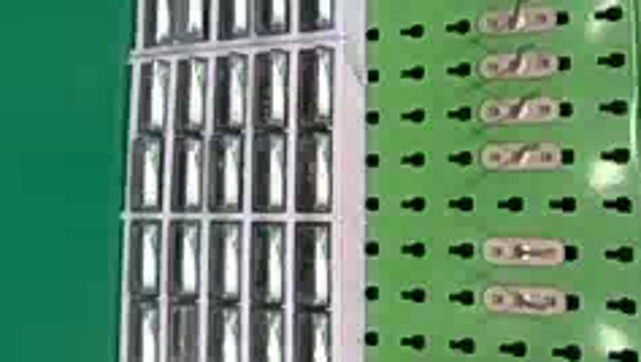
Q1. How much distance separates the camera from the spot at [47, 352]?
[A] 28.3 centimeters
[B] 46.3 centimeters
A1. [B]

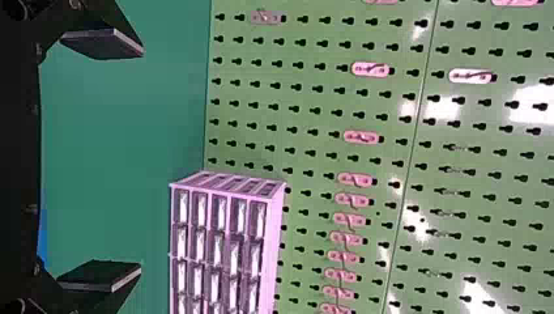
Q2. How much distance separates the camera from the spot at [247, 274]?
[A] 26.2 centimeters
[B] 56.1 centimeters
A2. [B]

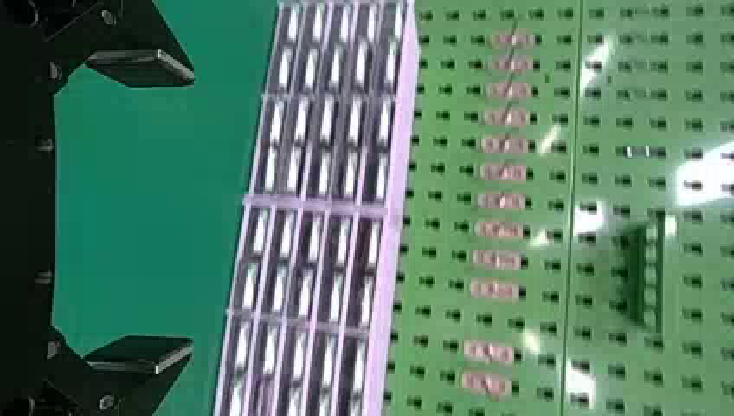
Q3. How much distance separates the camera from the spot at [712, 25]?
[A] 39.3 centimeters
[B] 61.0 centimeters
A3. [B]

